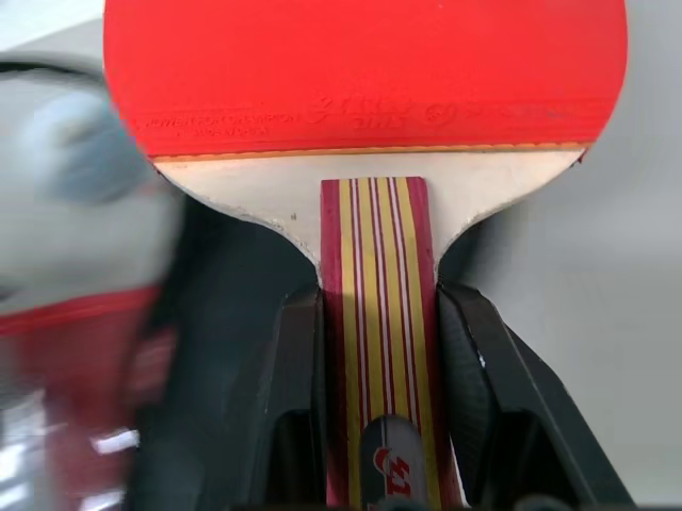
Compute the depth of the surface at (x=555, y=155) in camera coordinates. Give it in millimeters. Approx. 107 millimeters
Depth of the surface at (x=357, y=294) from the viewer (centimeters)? Approx. 8.4 centimeters
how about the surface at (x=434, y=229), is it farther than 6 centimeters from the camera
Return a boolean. True
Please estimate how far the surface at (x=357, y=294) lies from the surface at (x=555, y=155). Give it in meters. Approx. 0.066 meters
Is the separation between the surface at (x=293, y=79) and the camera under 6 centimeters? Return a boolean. False
